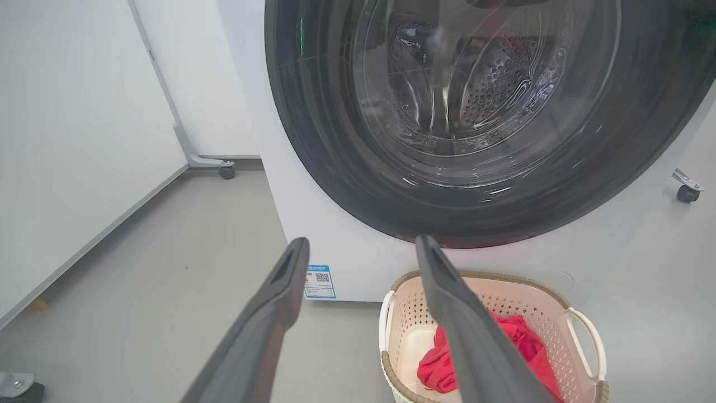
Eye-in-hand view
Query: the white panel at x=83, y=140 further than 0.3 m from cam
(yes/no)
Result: yes
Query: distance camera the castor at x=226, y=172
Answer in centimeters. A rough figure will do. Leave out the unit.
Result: 108
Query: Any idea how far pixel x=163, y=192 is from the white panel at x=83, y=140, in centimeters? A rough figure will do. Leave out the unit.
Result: 40
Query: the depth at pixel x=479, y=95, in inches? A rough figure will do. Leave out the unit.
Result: 14
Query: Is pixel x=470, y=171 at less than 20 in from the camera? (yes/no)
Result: yes
